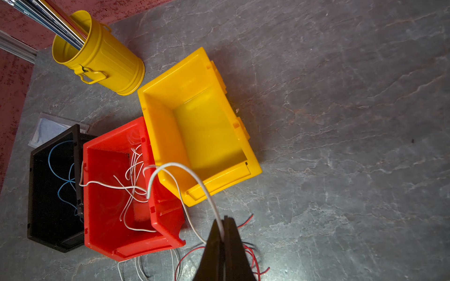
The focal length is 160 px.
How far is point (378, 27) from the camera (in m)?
0.23
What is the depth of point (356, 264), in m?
0.19
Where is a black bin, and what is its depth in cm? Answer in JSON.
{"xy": [55, 226], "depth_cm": 28.1}
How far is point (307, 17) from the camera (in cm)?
27.0
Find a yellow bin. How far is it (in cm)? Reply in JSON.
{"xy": [197, 133], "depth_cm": 28.5}
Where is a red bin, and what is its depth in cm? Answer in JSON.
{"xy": [121, 243], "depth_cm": 24.9}
